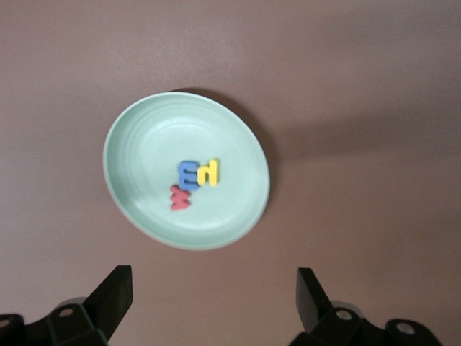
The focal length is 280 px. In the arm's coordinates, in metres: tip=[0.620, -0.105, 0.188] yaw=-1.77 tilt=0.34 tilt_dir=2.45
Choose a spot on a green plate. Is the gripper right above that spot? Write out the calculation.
Green plate: pixel (167, 129)
Spot straight below the gripper: (248, 172)
Gap right in the picture ≈ -0.096 m
Gap up in the picture ≈ 0.048 m
Picture right, in the arm's axes = (cos(yaw), sin(yaw)) = (cos(-1.77), sin(-1.77)) = (-0.198, -0.980)
Picture up, in the arm's axes = (-sin(yaw), cos(yaw)) = (0.980, -0.198)
Move = gap right · picture right + gap up · picture up = -0.096 · (-0.198, -0.980) + 0.048 · (0.980, -0.198) = (0.066, 0.085) m
Target = tip + move = (0.620, -0.105) + (0.066, 0.085) = (0.686, -0.020) m
Length of the move = √(0.066² + 0.085²) = 0.108 m
Lined up (within 0.02 m)? 0.108 ≥ 0.02, so no
